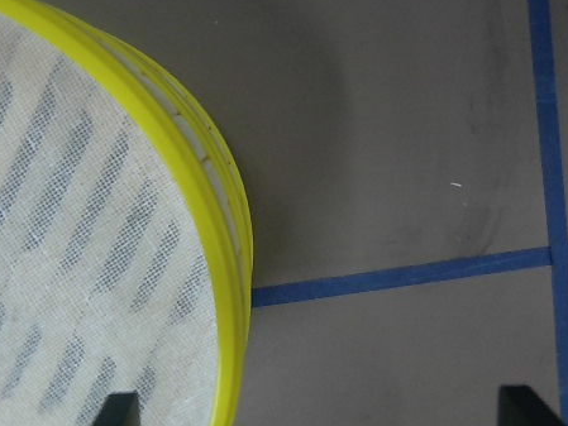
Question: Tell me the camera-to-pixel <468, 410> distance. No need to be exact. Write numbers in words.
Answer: thirty-one centimetres

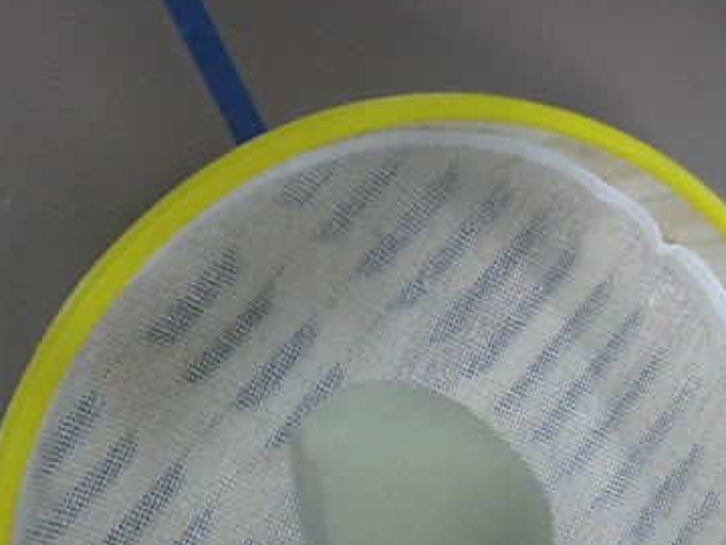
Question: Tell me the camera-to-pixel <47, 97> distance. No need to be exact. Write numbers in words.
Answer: twenty-five centimetres

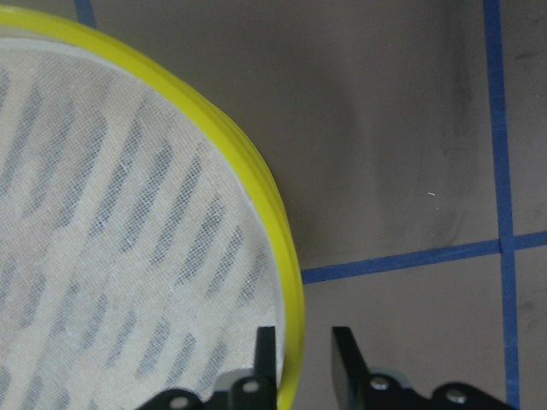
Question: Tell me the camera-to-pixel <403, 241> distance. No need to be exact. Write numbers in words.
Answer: twenty-six centimetres

